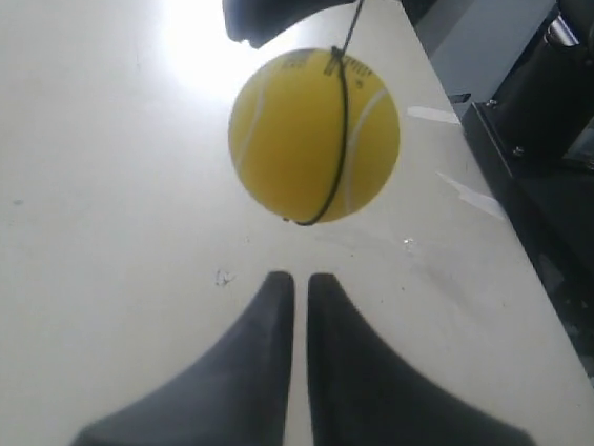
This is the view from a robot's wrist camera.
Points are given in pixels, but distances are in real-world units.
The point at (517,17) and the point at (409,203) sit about 87.4cm from each other.
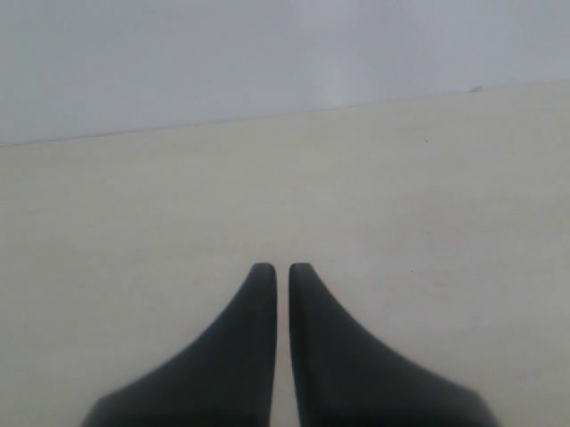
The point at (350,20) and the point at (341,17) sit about 1.3cm from each other.
